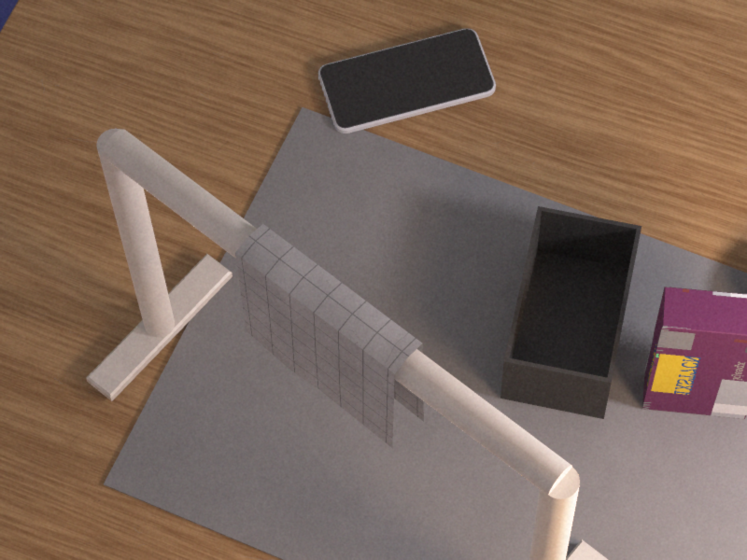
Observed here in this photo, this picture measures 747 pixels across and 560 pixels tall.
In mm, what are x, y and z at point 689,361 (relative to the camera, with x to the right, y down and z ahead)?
(263, 68, 1798)

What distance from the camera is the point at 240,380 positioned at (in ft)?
6.29

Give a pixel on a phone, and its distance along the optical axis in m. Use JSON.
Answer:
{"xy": [406, 80], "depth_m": 2.042}

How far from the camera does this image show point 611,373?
5.992 feet

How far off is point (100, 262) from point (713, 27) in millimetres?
627

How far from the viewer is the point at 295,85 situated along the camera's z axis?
2055 millimetres

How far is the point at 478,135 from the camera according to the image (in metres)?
2.03

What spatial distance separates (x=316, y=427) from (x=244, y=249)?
350mm

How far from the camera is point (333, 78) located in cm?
204.4

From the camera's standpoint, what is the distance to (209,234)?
5.258 ft

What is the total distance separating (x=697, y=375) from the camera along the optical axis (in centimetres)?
182.1

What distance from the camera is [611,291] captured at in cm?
194.6

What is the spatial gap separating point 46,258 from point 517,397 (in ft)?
1.48

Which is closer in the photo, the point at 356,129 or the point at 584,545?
the point at 584,545

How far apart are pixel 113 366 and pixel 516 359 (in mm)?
360

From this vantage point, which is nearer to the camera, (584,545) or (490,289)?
(584,545)

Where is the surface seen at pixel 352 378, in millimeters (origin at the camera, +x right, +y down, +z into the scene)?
(-16, 73, 1605)

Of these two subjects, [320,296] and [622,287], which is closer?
[320,296]
